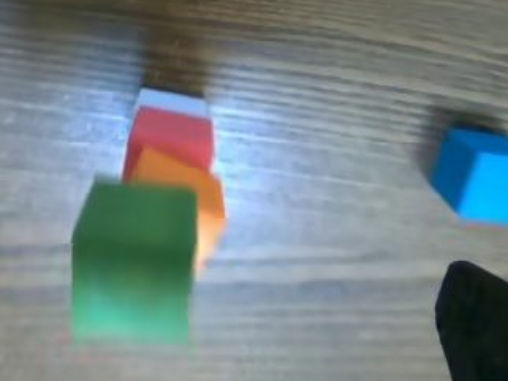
[request] When rendering a z-buffer whose values increase with distance from the camera, which has the larger value, the blue cube at (489, 177) or the gripped green cube at (133, 236)?
[reply] the blue cube
[request] After exchanging the positions of the gripped green cube at (133, 236) and the blue cube at (489, 177), would the camera see the blue cube at (489, 177) as the nearer of the two?
[reply] yes
[request] Cutting a strip off one side of this photo to lose the blue cube at (489, 177) but keep the orange cube at (159, 169), which side should I cut, right or left?
[reply] right
[request] If a sheet were pulled sideways across the picture so it covered the orange cube at (159, 169) before the blue cube at (489, 177), which side would it come from, right or left?
[reply] left
